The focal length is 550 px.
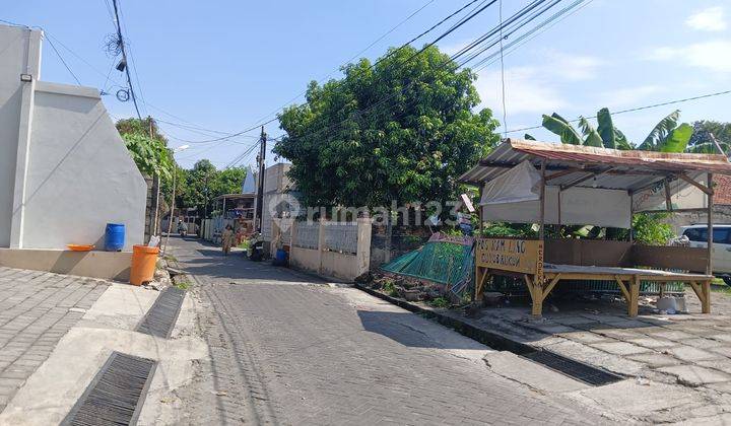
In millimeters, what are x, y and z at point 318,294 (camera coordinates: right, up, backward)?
(-1185, -2051, -13812)

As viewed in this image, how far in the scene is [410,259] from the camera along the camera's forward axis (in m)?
14.8

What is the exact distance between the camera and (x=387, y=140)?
17.3 meters

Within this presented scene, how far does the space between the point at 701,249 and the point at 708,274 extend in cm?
68

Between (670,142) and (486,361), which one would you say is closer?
(486,361)

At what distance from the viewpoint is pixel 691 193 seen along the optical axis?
11.5 metres

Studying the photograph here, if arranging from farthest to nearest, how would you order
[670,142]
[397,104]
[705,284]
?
1. [397,104]
2. [670,142]
3. [705,284]

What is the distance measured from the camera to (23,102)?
11.7m

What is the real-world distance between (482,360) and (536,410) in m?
2.12

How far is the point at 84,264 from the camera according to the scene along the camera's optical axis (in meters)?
11.9

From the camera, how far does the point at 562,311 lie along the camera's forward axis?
10359 millimetres

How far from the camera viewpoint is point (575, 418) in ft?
17.4

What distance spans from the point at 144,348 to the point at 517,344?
5320mm

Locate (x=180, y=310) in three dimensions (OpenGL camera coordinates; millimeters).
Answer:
(-3606, -1907, -10711)

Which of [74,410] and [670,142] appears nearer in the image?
[74,410]

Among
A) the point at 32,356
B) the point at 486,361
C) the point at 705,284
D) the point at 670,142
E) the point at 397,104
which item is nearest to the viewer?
the point at 32,356

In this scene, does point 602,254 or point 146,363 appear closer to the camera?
point 146,363

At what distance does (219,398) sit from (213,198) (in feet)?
176

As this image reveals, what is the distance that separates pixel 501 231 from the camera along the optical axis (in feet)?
51.3

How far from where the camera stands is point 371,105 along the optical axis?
18734mm

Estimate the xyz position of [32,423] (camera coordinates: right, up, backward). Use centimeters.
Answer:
(-264, -167, -437)

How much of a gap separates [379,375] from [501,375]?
5.13 feet

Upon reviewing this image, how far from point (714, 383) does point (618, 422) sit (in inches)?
72.1
